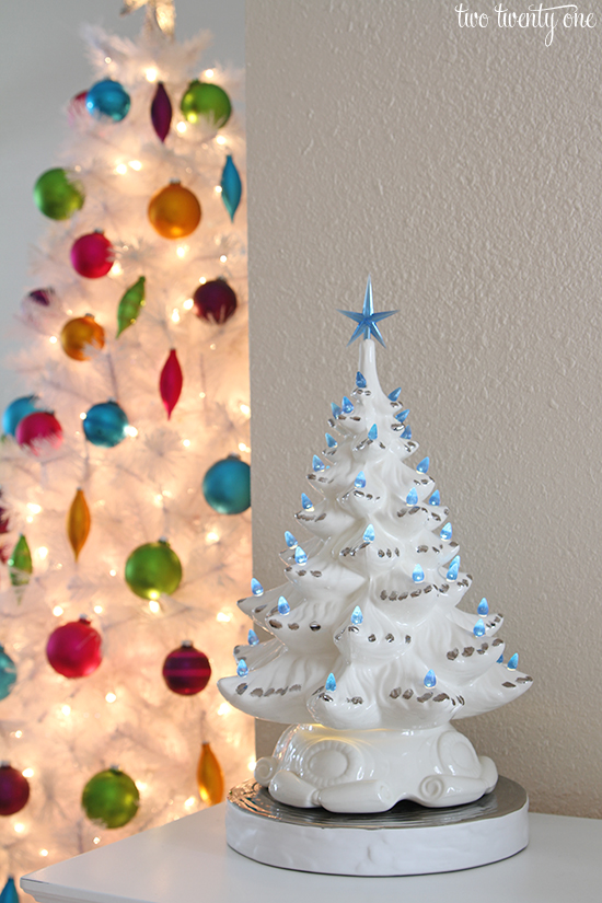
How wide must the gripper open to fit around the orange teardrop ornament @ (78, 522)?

0.1 ft

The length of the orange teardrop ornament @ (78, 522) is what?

0.3 ft

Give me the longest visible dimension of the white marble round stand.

0.9 ft

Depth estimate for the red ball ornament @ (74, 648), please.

5.0 ft

